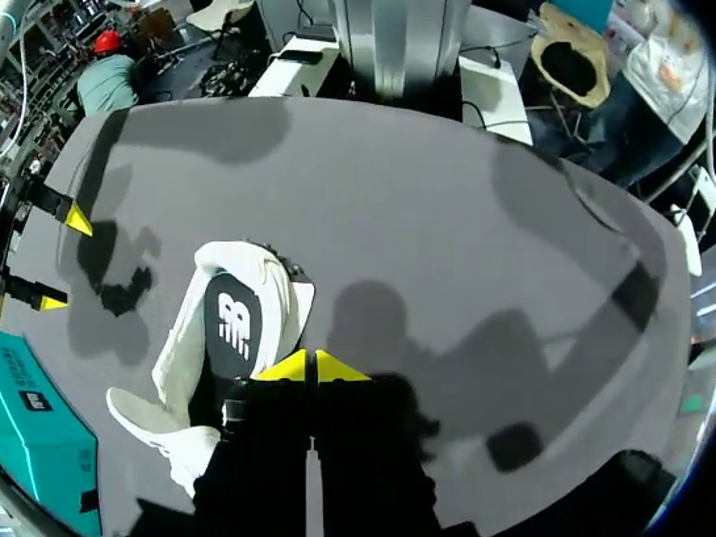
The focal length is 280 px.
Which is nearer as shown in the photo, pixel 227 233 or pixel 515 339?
pixel 515 339

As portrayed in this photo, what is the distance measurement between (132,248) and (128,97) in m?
1.522

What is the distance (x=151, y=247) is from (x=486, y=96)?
0.883 m

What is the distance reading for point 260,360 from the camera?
0.605 feet

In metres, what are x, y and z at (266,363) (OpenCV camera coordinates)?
(-0.063, 0.068, 0.182)

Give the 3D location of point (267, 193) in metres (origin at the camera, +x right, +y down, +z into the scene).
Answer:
(-0.108, -0.090, 0.315)

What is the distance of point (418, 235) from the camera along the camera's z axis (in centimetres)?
29.4

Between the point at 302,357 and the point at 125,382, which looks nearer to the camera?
the point at 302,357

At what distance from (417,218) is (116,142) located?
0.606m

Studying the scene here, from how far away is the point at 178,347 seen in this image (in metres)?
0.185

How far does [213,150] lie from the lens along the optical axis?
34.0 centimetres

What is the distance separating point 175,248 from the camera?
0.981ft

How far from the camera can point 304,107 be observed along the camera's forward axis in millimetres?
356

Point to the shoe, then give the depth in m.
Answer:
(222, 332), 0.217 m

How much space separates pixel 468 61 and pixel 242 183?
0.880 metres

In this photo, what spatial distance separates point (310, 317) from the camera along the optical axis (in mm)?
274

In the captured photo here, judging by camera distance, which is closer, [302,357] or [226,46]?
[302,357]

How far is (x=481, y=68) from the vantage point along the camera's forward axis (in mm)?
682
